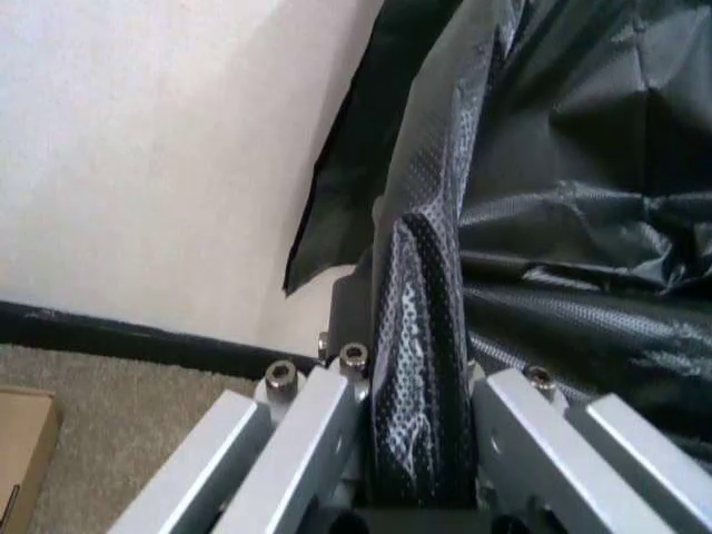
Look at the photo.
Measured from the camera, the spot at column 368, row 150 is 31cm away.
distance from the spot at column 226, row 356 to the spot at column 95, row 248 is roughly 19cm
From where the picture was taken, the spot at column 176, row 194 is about 36cm away.
